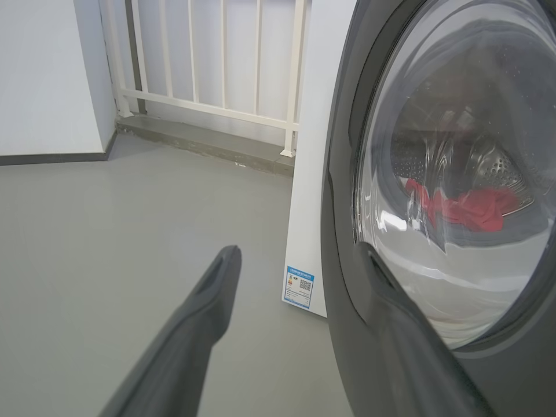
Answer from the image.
the white railing near <224, 58> z-depth: 1.169 m
the point at <181, 216> z distance from camera: 0.969 m
distance from camera to the point at <1, 377>: 0.498 m
camera depth of the point at <61, 81>: 1.172 m
the point at <207, 170> camera depth: 1.292 m
lens-to-point at <151, 93> distance: 1.416 m
closest between the point at <37, 293> and the point at <216, 76>: the point at <37, 293>
the point at <181, 216> → the point at <37, 293> length: 0.409 m
